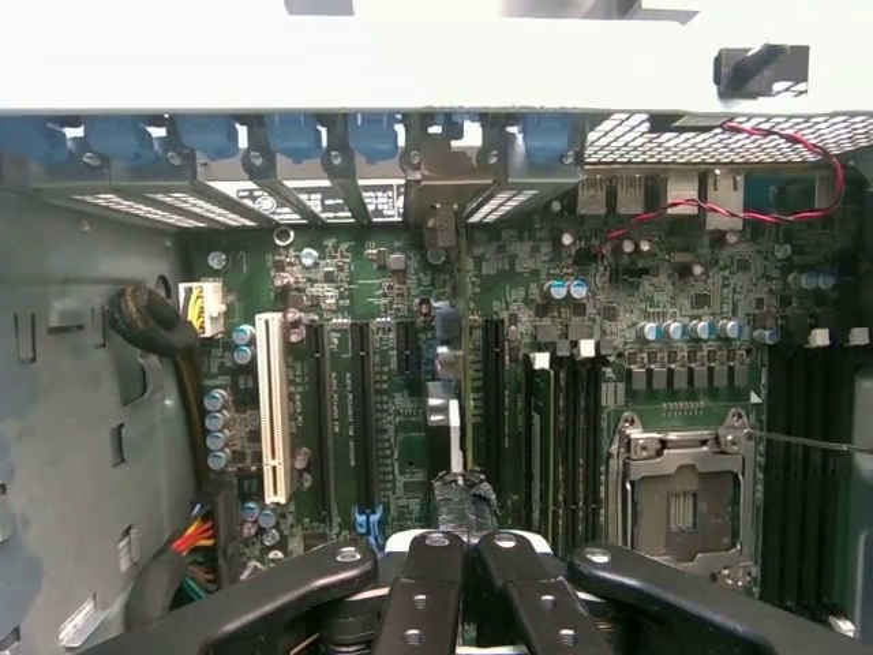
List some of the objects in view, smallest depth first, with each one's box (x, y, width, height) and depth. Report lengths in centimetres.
- black cable bundle: [108, 284, 101, 206]; 18.3 cm
- white expansion slot: [255, 312, 37, 192]; 23.7 cm
- blue capacitor: [232, 323, 23, 22]; 24.1 cm
- blue capacitor: [232, 345, 23, 21]; 24.1 cm
- blue capacitor: [203, 389, 26, 23]; 24.2 cm
- blue capacitor: [205, 411, 24, 20]; 24.3 cm
- blue capacitor: [206, 430, 23, 20]; 24.3 cm
- blue capacitor: [207, 449, 24, 22]; 24.4 cm
- blue capacitor: [241, 501, 21, 22]; 24.8 cm
- blue capacitor: [544, 280, 25, 20]; 24.8 cm
- blue capacitor: [258, 506, 20, 23]; 24.8 cm
- blue capacitor: [569, 280, 19, 20]; 24.9 cm
- black memory slot: [349, 322, 27, 188]; 24.9 cm
- black memory slot: [310, 323, 23, 191]; 24.9 cm
- black memory slot: [482, 319, 24, 178]; 25.2 cm
- black memory slot: [580, 363, 22, 180]; 25.4 cm
- green motherboard: [188, 198, 669, 392]; 25.5 cm
- black memory slot: [795, 348, 37, 267]; 26.3 cm
- black memory slot: [760, 345, 30, 261]; 27.3 cm

